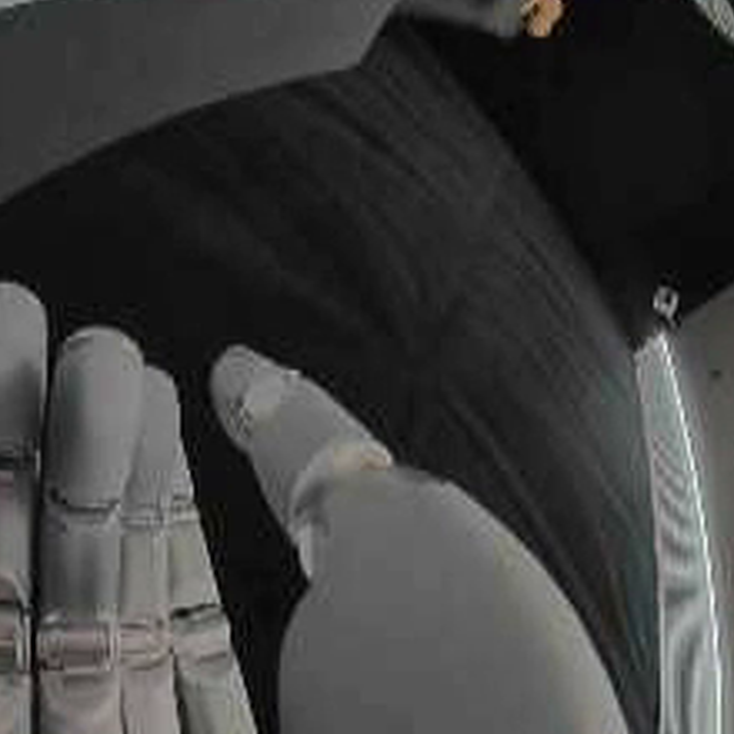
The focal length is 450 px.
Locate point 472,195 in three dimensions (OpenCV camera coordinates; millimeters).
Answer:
(395, -519, 1692)

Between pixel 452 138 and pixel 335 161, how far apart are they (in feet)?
2.69

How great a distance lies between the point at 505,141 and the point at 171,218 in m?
2.03

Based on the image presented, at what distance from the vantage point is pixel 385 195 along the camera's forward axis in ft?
4.17

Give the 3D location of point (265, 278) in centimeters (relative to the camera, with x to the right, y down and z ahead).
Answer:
(-18.7, -13.8, 85.5)

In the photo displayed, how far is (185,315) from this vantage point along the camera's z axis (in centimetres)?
70.4

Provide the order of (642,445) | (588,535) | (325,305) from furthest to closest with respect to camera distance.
(642,445) → (588,535) → (325,305)

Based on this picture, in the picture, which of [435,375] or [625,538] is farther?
[625,538]

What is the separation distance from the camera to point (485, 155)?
2.00 metres

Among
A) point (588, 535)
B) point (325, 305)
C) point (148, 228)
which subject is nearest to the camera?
point (148, 228)

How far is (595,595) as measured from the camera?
1.30 m

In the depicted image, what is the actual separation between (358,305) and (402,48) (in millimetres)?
1392

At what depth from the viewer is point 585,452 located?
62.05 inches

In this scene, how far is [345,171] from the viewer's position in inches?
46.87

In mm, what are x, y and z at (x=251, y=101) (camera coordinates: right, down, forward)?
(-252, -535, 1059)

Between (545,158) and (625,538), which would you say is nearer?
(625,538)

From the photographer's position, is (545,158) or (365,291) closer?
(365,291)

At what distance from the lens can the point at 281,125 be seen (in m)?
1.11

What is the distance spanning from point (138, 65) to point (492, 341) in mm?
1178

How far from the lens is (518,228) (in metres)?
1.90

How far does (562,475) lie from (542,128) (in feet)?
5.36

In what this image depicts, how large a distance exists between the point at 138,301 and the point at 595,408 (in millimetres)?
1727

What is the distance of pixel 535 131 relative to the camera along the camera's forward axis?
2350 millimetres
